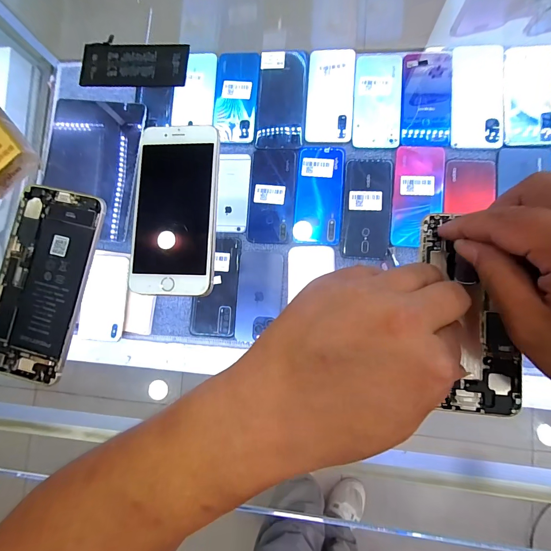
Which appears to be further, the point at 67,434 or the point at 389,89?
the point at 389,89

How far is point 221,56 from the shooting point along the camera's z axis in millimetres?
556

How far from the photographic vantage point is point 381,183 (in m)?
0.506

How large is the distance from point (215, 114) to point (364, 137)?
0.253m

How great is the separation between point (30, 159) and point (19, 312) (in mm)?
466

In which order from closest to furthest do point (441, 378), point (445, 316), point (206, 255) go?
point (441, 378) < point (445, 316) < point (206, 255)

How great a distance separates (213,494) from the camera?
15.2cm

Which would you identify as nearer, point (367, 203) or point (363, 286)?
point (363, 286)

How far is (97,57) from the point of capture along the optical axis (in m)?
0.276

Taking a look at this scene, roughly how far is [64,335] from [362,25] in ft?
2.055

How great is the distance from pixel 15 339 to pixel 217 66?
20.49 inches

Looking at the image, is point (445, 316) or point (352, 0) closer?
point (445, 316)

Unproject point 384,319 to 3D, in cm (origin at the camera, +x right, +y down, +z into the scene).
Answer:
(5.1, 2.0, 14.9)

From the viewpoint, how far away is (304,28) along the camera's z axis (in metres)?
0.545

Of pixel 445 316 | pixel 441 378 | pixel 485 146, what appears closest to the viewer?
pixel 441 378

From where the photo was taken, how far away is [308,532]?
84.0 cm

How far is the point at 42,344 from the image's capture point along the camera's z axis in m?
0.258

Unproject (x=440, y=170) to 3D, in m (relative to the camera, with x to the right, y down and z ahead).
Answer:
(0.256, -0.163, 0.497)

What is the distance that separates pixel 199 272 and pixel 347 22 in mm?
546

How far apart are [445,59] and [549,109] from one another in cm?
17.2

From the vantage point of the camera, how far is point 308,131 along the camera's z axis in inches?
20.85

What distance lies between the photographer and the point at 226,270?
1.711 feet

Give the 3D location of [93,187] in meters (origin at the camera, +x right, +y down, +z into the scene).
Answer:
(-0.317, -0.154, 0.557)
